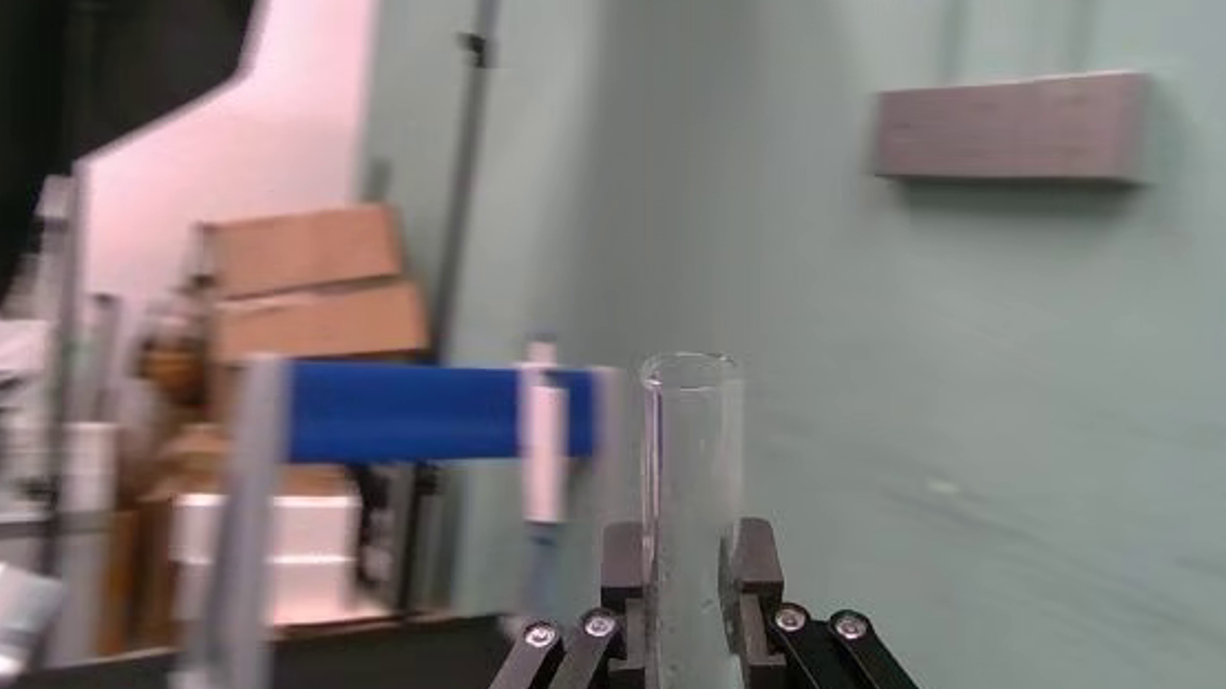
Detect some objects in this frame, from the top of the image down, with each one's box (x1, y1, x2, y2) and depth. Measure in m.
1. grey wall box: [873, 71, 1149, 183], 0.702 m
2. cardboard box: [203, 205, 429, 422], 1.764 m
3. blue roller: [289, 360, 599, 464], 0.608 m
4. white box: [64, 422, 117, 512], 1.334 m
5. cardboard box: [161, 424, 351, 497], 1.687 m
6. cardboard box: [133, 477, 181, 649], 1.911 m
7. cardboard box: [93, 510, 139, 658], 1.880 m
8. white box: [175, 556, 356, 625], 1.667 m

